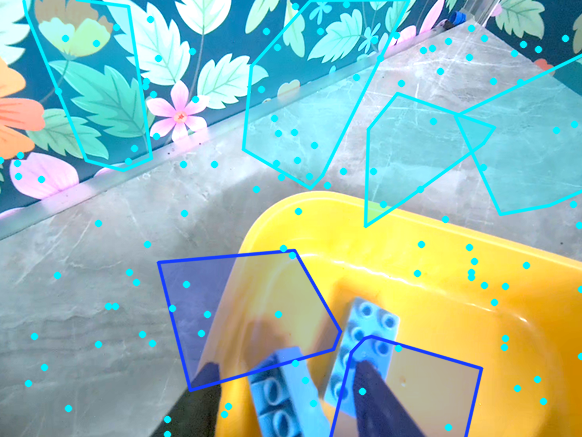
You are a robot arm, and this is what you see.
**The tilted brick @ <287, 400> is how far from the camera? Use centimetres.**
13.7 centimeters

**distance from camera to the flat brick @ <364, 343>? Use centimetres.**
16.3 centimeters

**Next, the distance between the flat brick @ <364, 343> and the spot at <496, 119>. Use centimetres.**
29.4 centimeters

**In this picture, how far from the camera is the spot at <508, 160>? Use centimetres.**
27.7 centimeters

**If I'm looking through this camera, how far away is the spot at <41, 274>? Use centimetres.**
19.4 centimeters

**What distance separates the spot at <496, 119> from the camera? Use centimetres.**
30.3 centimeters

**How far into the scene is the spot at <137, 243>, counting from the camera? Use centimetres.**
20.9 centimeters

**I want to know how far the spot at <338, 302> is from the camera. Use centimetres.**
19.6 centimeters

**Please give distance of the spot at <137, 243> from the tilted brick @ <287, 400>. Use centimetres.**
15.7 centimeters

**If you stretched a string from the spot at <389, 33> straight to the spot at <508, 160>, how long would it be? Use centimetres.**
20.9 centimeters

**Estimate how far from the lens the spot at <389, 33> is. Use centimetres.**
35.1 centimeters

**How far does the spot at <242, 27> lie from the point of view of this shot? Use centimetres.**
23.9 centimeters

